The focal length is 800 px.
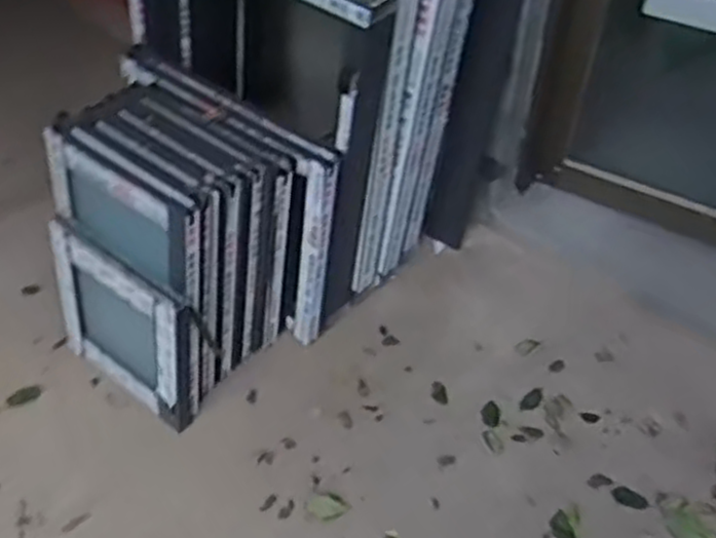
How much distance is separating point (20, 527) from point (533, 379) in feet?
3.753

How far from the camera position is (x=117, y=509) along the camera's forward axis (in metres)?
1.590

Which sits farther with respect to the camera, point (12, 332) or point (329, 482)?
point (12, 332)

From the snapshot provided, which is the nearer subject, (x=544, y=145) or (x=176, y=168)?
(x=176, y=168)

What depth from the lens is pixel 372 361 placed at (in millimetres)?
1836

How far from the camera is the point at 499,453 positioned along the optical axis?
1699 millimetres

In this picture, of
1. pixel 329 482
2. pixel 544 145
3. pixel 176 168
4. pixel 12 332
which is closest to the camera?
pixel 176 168

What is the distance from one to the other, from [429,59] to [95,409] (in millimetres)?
1028

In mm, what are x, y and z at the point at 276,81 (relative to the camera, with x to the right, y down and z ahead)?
(-230, -519, 2265)

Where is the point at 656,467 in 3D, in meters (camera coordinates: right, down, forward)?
(0.612, 0.412, 1.665)

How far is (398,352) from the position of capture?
73.14 inches

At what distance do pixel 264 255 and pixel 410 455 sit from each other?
519mm

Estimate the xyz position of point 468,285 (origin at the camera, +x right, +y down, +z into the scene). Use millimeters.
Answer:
(267, 45, 1968)

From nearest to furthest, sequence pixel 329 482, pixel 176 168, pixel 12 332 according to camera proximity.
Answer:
pixel 176 168, pixel 329 482, pixel 12 332

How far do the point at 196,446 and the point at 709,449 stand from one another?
1074mm

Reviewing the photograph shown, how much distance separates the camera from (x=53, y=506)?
159.5 cm

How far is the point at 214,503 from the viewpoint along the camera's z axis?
5.206 feet

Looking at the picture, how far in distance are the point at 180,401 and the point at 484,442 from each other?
0.649 metres

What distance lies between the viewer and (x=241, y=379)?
180.0 cm

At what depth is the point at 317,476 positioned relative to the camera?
1635 mm

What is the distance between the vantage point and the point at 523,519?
161.3 centimetres

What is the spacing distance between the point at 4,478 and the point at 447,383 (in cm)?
97.8
